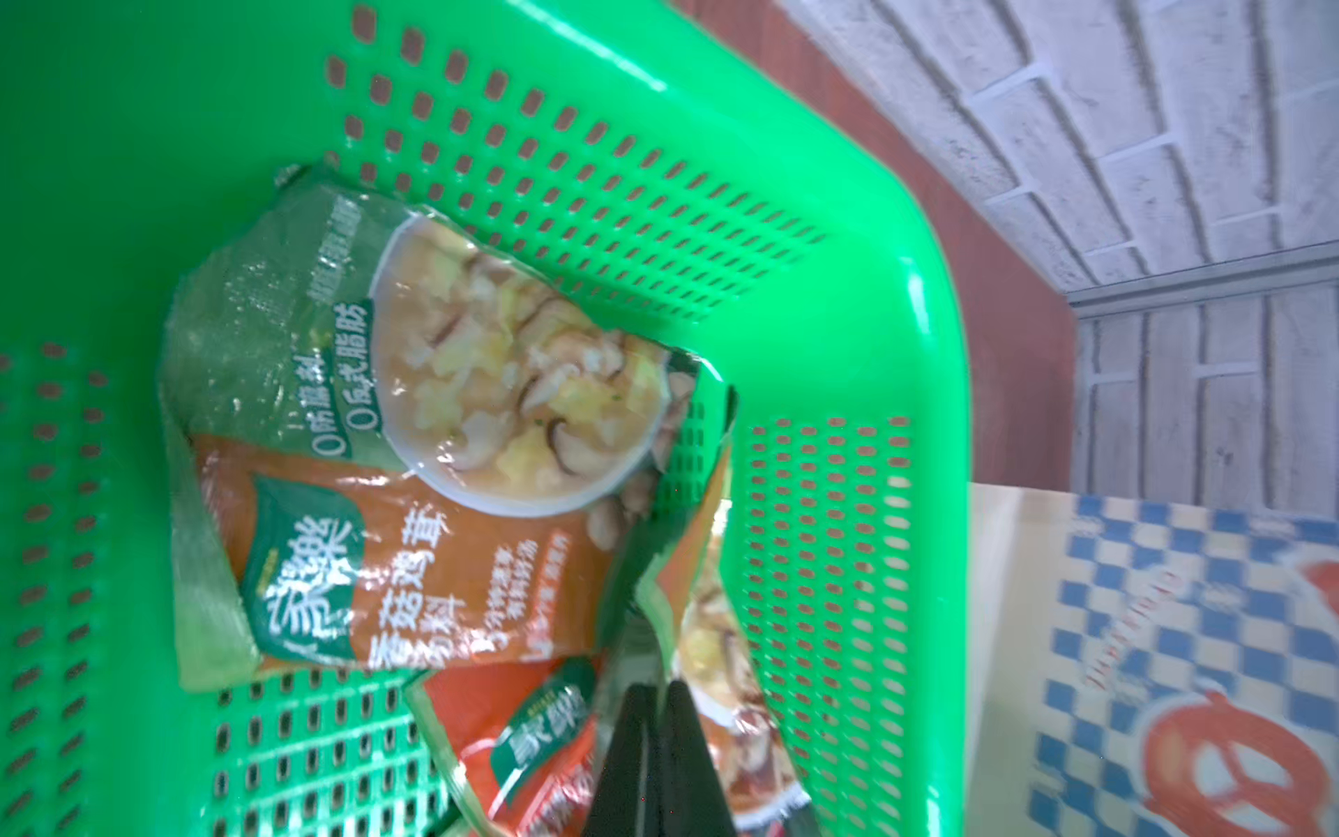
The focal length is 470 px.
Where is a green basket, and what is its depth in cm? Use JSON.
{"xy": [569, 120], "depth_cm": 10.3}
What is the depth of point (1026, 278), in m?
0.48
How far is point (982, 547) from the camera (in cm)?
25.5
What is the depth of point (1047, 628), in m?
0.22
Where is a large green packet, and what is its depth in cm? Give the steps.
Location: (420, 440)
Opposite edges: (417, 209), (448, 666)
Span in pixels = √((448 - 417)² + (666 - 209)²) = 458 px
Physical span ≈ 11.1 cm
Depth = focal length · physical span / span in pixels = 470 · 11.1 / 458 = 11.4 cm
